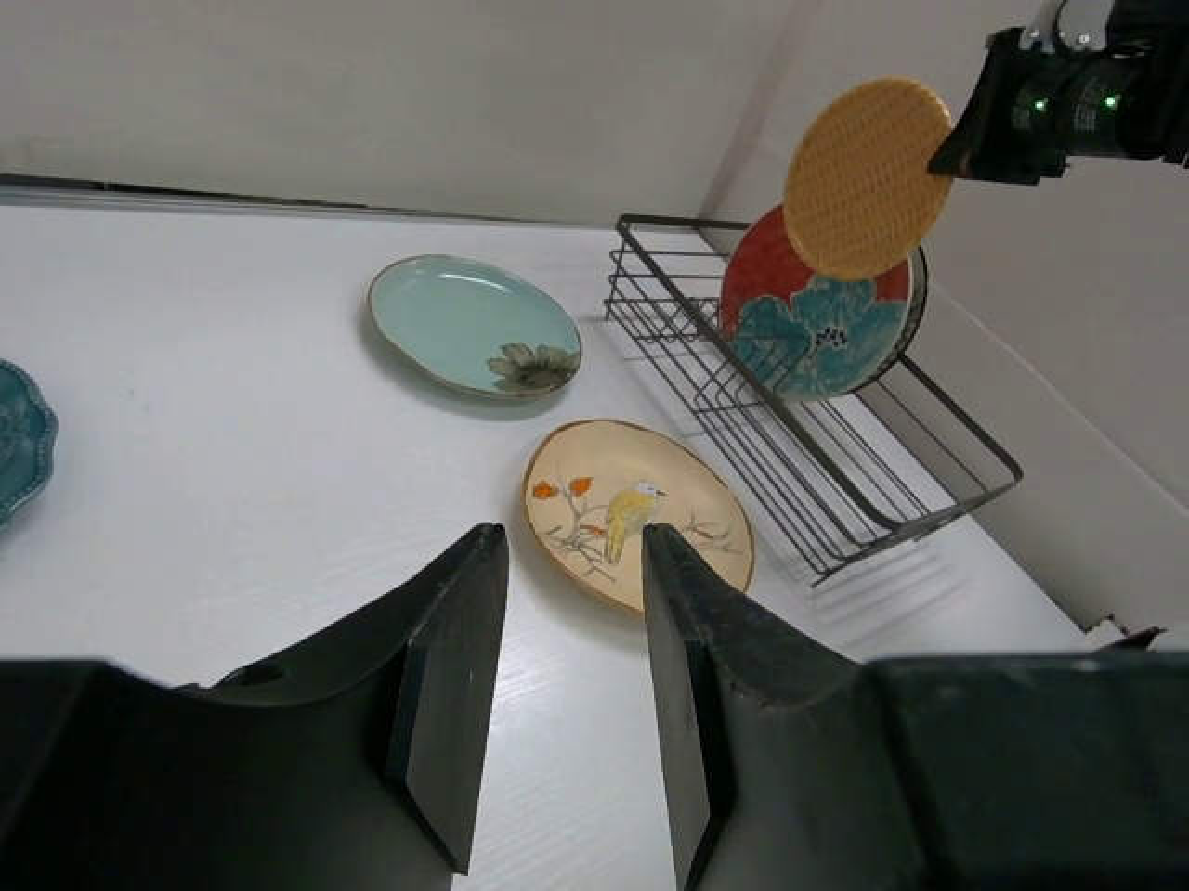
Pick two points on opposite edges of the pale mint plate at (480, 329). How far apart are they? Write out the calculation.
True size ≈ 19.4 cm
Edge pixels: (371, 292), (579, 362)
Size in pixels = √((579 − 371)² + (362 − 292)²) = 219 px
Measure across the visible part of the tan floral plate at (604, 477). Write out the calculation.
True size ≈ 19.2 cm
Edge pixels: (529, 470), (751, 568)
Size in pixels = √((751 − 529)² + (568 − 470)²) = 243 px
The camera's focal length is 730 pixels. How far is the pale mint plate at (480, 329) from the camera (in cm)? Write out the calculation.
Distance from the camera = focal length × true size / size in pixels = 730 × 19.4 / 219 = 64.7 cm
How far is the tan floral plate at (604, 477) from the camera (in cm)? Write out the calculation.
Distance from the camera = focal length × true size / size in pixels = 730 × 19.2 / 243 = 57.7 cm
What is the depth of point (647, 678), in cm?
49.0
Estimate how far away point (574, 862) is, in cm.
39.0
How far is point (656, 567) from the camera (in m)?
0.12
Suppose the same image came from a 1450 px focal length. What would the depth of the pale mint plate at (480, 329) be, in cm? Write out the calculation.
Distance from the camera = focal length × true size / size in pixels = 1450 × 19.4 / 219 = 128.4 cm
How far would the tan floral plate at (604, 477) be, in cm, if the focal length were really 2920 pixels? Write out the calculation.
Distance from the camera = focal length × true size / size in pixels = 2920 × 19.2 / 243 = 230.7 cm
